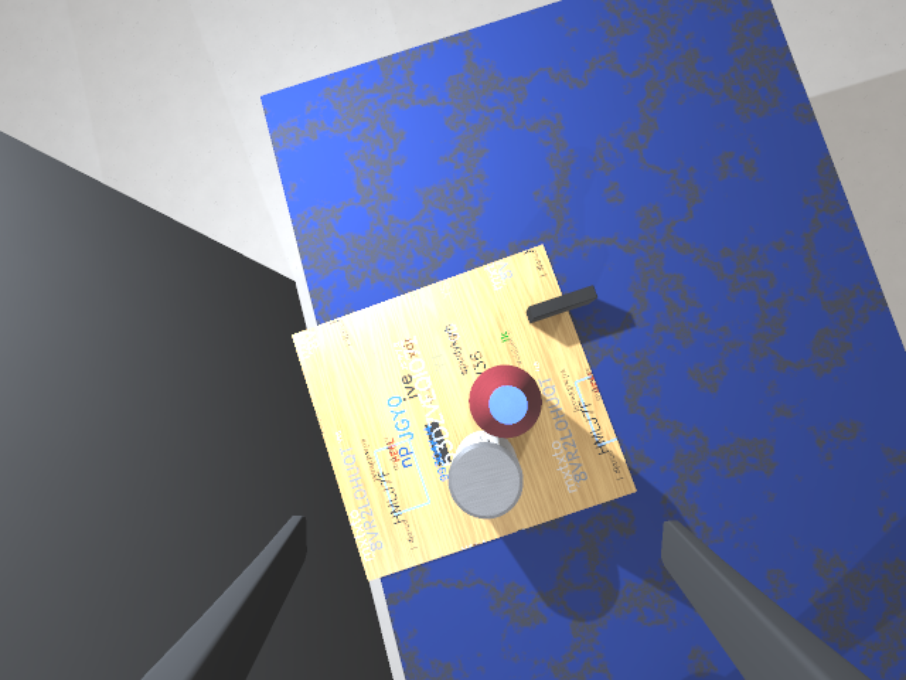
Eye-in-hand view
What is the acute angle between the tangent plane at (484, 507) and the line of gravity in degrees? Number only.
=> 88
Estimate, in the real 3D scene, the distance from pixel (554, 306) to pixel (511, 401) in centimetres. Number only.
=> 19.1
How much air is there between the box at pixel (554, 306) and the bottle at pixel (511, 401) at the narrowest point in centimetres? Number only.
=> 6.2
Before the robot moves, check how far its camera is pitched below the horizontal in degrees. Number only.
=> 84
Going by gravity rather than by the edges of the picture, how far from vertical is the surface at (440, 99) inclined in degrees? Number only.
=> 90
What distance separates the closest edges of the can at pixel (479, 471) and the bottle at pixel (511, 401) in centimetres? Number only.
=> 1.0
